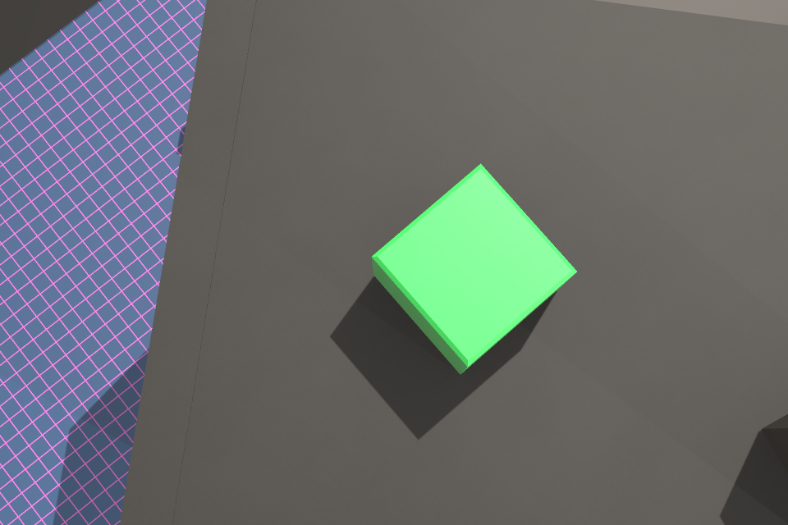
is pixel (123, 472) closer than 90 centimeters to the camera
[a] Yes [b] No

a

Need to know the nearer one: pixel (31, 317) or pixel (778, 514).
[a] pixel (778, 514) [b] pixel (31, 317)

a

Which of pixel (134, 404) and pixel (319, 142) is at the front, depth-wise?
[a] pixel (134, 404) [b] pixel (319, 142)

b

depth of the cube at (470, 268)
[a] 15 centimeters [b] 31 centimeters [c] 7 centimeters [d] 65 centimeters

b

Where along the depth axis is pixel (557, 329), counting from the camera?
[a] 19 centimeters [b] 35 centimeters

b

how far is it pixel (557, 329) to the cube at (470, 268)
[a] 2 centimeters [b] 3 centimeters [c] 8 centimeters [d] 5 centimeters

d

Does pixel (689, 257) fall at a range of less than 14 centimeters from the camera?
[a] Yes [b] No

b

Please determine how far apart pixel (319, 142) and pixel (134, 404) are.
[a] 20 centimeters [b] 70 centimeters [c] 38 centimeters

c

